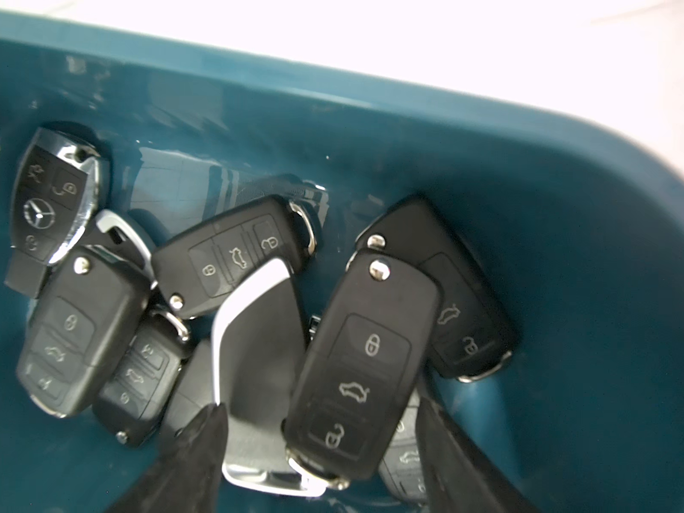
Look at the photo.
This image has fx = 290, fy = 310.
1. Camera distance of the spot at (78, 480)?
Approximately 11.7 cm.
2. Depth to the spot at (455, 256), please.
Depth: 10.4 cm.
3. Of the two, the spot at (253, 232) and the spot at (205, 428), which is closest to the camera?
Closer: the spot at (205, 428)
4. What's the depth of the spot at (275, 168) in this frame?
The camera is 11.8 cm from the spot at (275, 168).
5. Give the depth of the spot at (81, 253) relative to the camera.
It's 10.3 cm away.
6. Are the camera and the spot at (191, 273) separated by more than 20 cm? (yes/no)
No.
